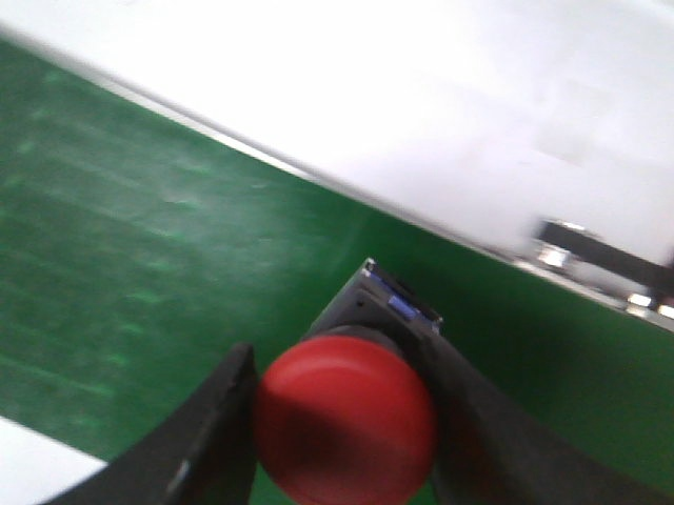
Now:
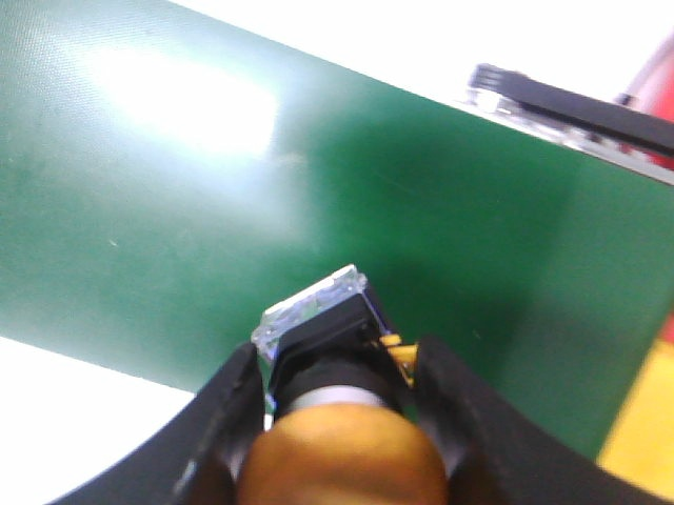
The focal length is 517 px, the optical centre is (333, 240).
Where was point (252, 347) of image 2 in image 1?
on the gripper
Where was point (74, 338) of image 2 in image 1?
hidden
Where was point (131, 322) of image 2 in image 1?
hidden
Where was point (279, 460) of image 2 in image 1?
moved
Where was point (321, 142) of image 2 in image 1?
hidden
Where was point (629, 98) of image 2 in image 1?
out of view
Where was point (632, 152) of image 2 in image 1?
out of view
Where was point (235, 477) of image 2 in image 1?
on the gripper
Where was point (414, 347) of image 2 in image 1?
on the gripper
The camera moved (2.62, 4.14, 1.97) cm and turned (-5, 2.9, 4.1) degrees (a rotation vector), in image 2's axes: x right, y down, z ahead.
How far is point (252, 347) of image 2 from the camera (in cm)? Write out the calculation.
Match in image 1: it moves with the camera, so can't triangulate
Depth ≈ 10.8 cm
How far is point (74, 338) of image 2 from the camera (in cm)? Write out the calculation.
Match in image 1: hidden, so can't triangulate
Depth ≈ 21.3 cm
